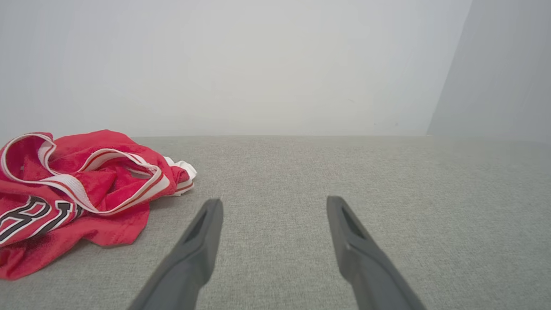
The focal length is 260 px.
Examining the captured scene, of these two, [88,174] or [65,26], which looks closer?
[88,174]

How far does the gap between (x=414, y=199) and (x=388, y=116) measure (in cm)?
47.2

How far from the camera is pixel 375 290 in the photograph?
0.208 feet

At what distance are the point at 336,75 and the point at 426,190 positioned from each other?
0.410 metres

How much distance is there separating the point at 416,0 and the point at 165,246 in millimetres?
702

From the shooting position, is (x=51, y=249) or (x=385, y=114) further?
(x=385, y=114)

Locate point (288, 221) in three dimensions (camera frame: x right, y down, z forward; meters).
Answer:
(0.013, 0.068, 0.269)

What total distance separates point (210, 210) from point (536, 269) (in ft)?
1.023

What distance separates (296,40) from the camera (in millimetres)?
600

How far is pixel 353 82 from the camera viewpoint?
0.664 meters

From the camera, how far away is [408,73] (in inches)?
26.43

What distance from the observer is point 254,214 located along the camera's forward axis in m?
0.276

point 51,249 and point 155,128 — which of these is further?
point 155,128

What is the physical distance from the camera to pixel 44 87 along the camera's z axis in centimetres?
55.5

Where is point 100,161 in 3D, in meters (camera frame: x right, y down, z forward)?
(-0.182, 0.006, 0.272)

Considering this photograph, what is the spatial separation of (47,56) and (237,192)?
21.21 inches

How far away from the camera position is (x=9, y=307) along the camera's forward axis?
0.192 m

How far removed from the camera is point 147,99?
60.9cm

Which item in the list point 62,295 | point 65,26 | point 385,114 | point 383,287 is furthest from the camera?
point 385,114

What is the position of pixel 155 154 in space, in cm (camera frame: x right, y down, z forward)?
(-13.4, 0.0, 29.3)

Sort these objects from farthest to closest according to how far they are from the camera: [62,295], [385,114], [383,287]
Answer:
[385,114]
[62,295]
[383,287]

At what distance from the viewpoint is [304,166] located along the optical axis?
1.180 ft

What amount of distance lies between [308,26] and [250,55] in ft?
0.480
